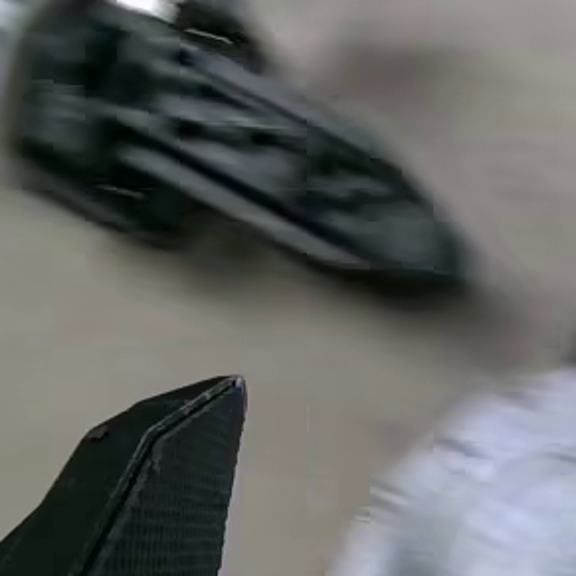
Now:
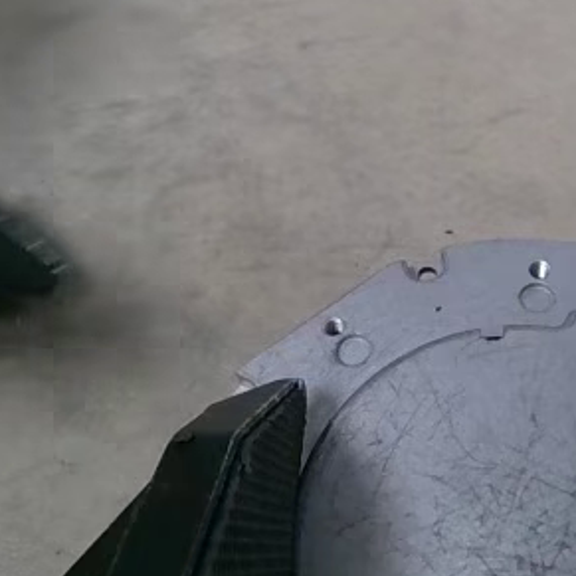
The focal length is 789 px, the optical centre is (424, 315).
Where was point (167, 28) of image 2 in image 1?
[523, 81]
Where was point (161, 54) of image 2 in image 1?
[519, 99]
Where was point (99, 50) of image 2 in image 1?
[471, 88]
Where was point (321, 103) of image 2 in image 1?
out of view
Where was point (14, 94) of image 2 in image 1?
[407, 108]
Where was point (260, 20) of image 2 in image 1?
out of view
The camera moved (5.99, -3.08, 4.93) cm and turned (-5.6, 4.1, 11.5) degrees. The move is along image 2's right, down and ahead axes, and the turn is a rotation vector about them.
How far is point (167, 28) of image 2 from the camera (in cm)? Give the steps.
In image 1: (523, 81)
Lens distortion: small
Without the rotation = (523, 81) rotated by (5.6, -4.1, -11.5) degrees = (411, -14)
Disparity in x = 411 − 167 = 244 px
Pixels from centre = 411 − 424 = -13 px
Depth = (focal length × move right − pixels from centre × move ahead) ÷ disparity = (789 × 5.99 − (-13) × 4.93) ÷ 244 = (4726.11 − (-64.09)) ÷ 244 = 4790.2 ÷ 244 = 19.6 cm
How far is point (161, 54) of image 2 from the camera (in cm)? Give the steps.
In image 1: (519, 99)
Lens distortion: small
Without the rotation = (519, 99) rotated by (5.6, -4.1, -11.5) degrees = (411, 6)
Disparity in x = 411 − 161 = 250 px
Pixels from centre = 411 − 424 = -13 px
Depth = (focal length × move right − pixels from centre × move ahead) ÷ disparity = (789 × 5.99 − (-13) × 4.93) ÷ 250 = (4726.11 − (-64.09)) ÷ 250 = 4790.2 ÷ 250 = 19.2 cm
